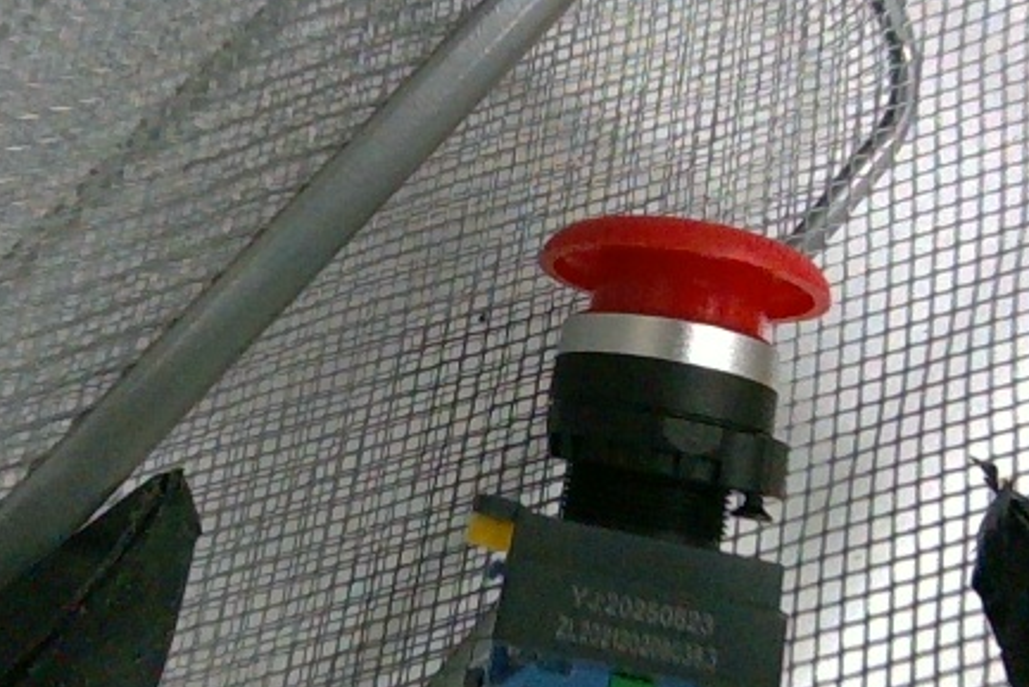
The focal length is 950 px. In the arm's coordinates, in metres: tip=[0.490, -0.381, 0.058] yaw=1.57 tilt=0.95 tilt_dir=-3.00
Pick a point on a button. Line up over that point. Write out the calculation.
Button: pixel (685, 272)
Where the gripper would land: (573, 494)
Error right in the image ~ 0.014 m
Error up in the image ~ 0.024 m
Image right, in the arm's axes = (cos(yaw), sin(yaw)) = (cos(1.57), sin(1.57)) = (0.001, 1.000)
Image up, in the arm's axes = (-sin(yaw), cos(yaw)) = (-1.000, 0.001)
Move = error right * image right + error up * image up = 0.014 * (0.001, 1.000) + 0.024 * (-1.000, 0.001) = (-0.024, 0.014) m
Target = tip + move = (0.490, -0.381) + (-0.024, 0.014) = (0.466, -0.367) m
Distance to move = sqrt((-0.024)**2 + 0.014**2) = 0.028 m
Already lined up (within 0.02 m)? 0.028 >= 0.02, so no
